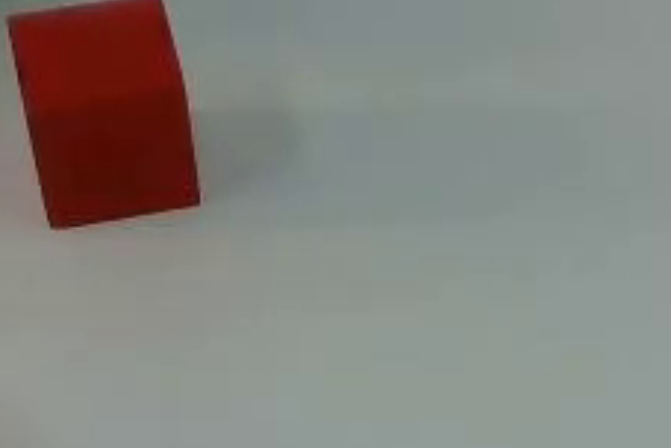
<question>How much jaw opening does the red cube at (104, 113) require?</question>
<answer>0.048m</answer>
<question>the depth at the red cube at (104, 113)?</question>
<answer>0.534m</answer>
